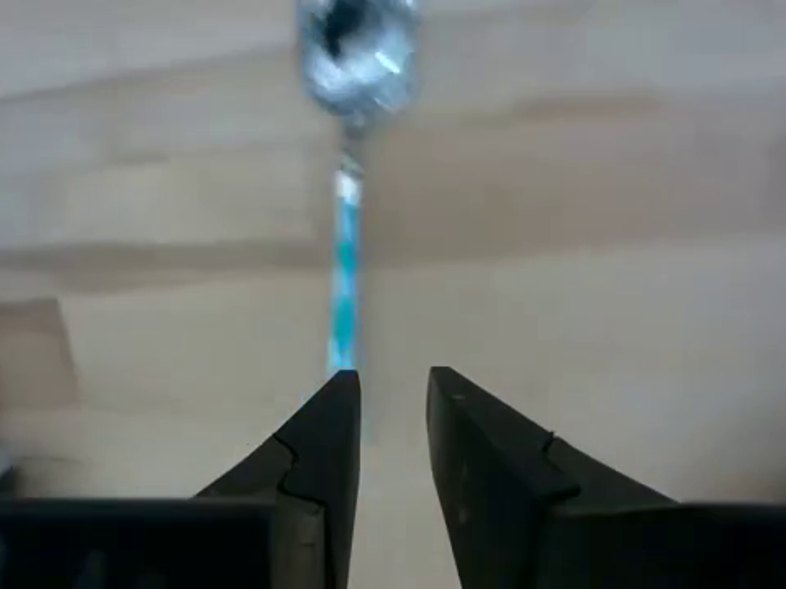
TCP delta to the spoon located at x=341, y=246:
1 centimeter to the left, 1 centimeter up and 10 centimeters forward
